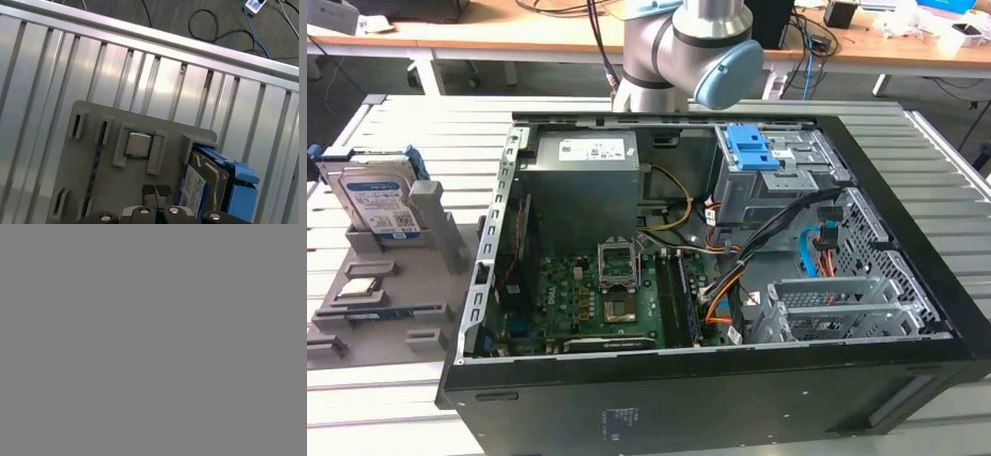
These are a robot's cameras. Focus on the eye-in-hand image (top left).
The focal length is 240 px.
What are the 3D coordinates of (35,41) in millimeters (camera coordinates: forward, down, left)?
(329, -103, 165)

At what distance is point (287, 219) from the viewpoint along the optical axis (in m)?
0.352

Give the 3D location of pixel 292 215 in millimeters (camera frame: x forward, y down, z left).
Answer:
(353, 151, -208)

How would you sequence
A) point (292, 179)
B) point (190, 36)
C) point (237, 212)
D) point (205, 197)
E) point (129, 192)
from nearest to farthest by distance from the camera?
point (237, 212) → point (205, 197) → point (129, 192) → point (292, 179) → point (190, 36)

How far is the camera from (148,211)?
0.113 metres

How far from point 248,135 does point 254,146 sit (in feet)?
0.055

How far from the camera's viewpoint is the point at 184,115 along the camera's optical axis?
0.342 metres

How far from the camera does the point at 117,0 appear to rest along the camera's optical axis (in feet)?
3.836

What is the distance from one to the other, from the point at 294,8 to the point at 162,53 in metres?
1.240

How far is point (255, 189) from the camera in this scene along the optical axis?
0.184m

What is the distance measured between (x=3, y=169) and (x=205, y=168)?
281 millimetres

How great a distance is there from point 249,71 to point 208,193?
0.209 m

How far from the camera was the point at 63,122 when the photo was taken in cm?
33.3

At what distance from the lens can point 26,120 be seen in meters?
0.333

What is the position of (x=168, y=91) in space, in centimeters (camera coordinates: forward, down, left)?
(34.0, -3.0, -2.6)

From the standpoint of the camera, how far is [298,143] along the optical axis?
1.156 ft

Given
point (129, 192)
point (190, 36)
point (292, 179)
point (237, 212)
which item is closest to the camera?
point (237, 212)

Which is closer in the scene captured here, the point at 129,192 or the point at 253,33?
the point at 129,192

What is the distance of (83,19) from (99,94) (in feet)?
0.362

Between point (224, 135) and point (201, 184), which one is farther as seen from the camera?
point (224, 135)

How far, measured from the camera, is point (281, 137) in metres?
0.351

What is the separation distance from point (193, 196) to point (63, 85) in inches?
9.00

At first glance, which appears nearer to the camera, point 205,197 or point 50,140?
point 205,197
